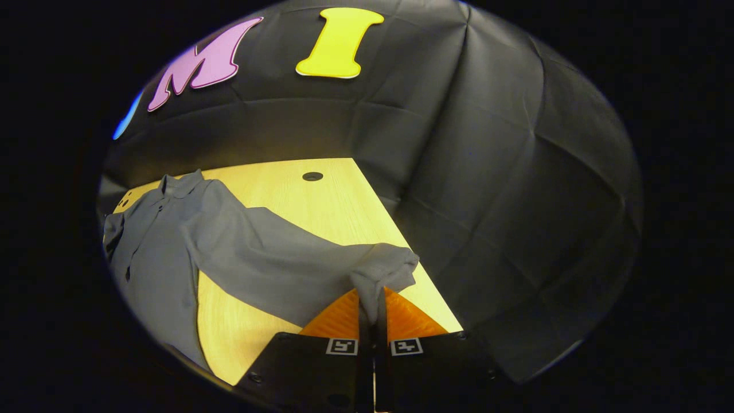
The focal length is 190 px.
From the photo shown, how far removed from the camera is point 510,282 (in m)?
0.358

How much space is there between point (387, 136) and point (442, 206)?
0.308 meters

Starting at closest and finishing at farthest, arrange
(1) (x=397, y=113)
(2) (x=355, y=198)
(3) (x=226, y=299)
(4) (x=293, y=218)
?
1. (3) (x=226, y=299)
2. (4) (x=293, y=218)
3. (2) (x=355, y=198)
4. (1) (x=397, y=113)

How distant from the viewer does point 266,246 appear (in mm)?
212

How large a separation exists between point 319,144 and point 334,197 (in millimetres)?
261

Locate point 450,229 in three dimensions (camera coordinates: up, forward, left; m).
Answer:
(-0.064, 0.515, -0.249)

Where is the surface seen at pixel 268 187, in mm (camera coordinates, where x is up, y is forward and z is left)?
(63, 388, 238)

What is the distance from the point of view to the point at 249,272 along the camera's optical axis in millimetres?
170

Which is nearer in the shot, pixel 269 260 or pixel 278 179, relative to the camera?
pixel 269 260

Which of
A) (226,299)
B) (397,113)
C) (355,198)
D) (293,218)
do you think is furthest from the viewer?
(397,113)

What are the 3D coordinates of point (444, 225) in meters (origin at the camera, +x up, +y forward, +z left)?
(-0.051, 0.528, -0.235)

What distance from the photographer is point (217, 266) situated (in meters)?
0.160

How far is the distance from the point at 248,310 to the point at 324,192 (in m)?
0.317

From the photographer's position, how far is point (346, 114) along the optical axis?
0.476 meters

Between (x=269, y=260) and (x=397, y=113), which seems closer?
(x=269, y=260)

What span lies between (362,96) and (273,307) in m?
0.579

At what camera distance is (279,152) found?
50.7 centimetres

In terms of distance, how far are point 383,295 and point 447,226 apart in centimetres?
46.7

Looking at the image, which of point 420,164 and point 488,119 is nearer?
point 488,119

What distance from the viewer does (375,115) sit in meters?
0.502

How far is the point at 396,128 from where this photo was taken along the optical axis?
537mm

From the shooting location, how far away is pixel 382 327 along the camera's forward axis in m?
0.078

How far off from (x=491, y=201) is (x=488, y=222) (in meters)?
0.066
